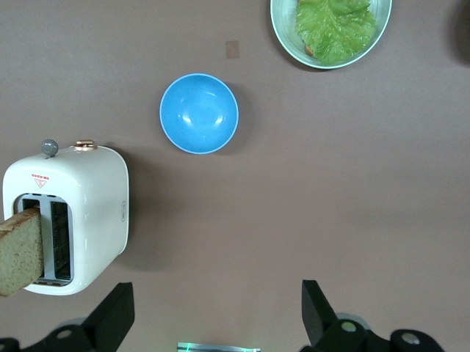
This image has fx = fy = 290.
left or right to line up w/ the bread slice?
left
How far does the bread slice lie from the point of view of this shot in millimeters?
397
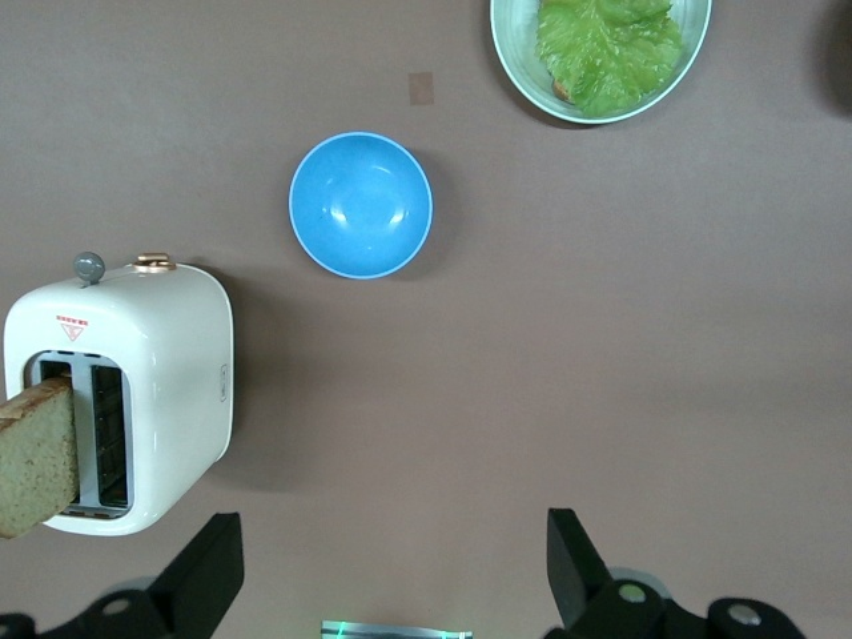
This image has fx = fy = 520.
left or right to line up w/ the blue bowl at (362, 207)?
left
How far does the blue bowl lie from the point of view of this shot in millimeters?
522
